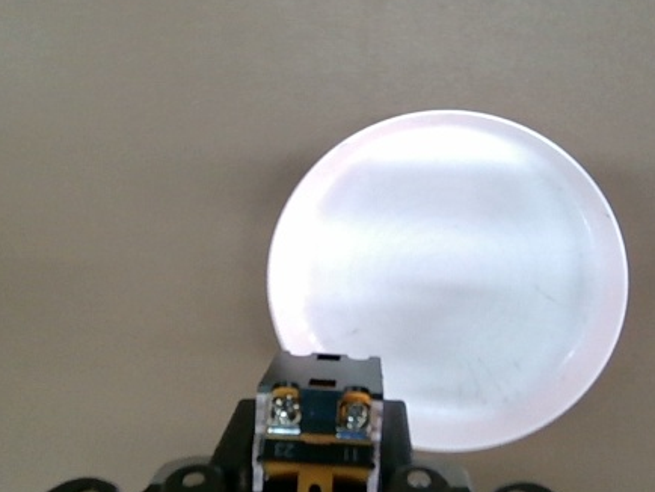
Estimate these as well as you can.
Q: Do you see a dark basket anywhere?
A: No.
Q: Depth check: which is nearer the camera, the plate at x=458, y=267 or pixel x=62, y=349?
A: The plate at x=458, y=267.
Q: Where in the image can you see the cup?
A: No cup visible.
